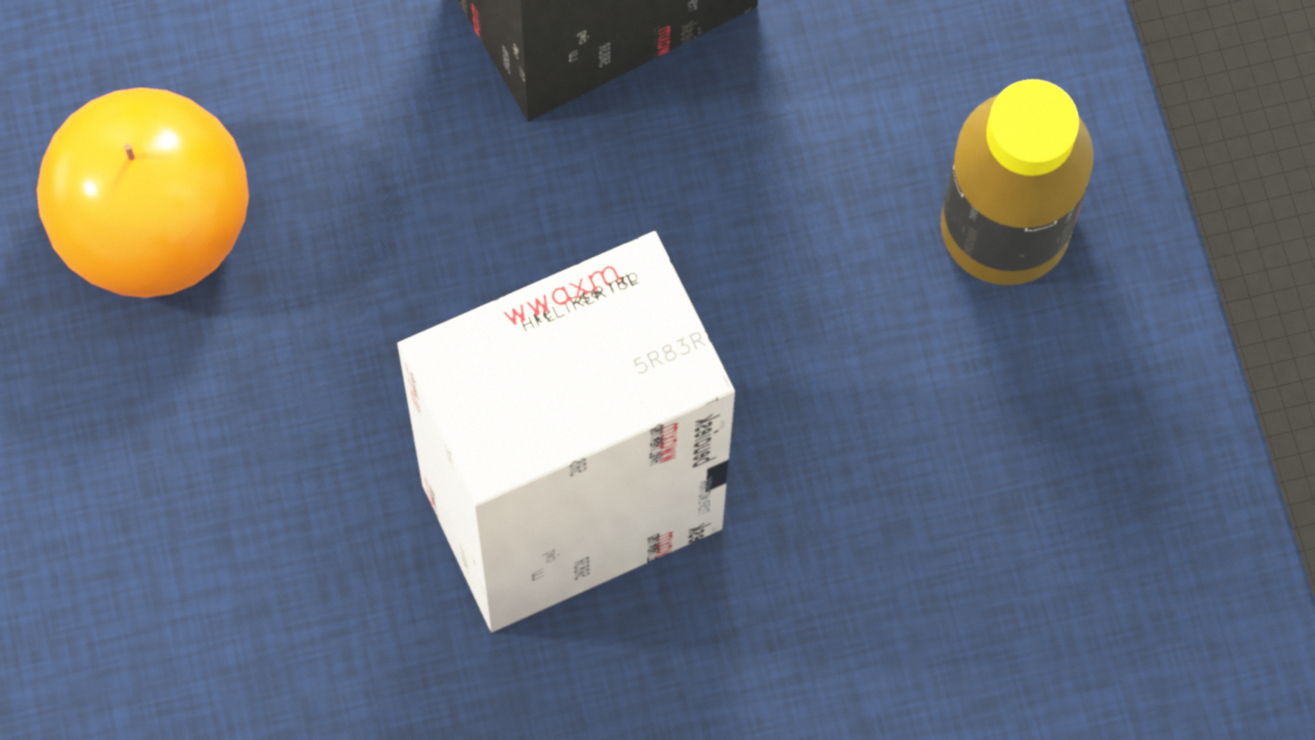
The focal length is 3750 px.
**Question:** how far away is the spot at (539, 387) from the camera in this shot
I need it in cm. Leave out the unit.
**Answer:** 119

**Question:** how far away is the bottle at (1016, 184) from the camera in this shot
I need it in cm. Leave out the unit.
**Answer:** 129

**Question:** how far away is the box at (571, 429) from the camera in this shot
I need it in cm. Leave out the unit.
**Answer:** 118

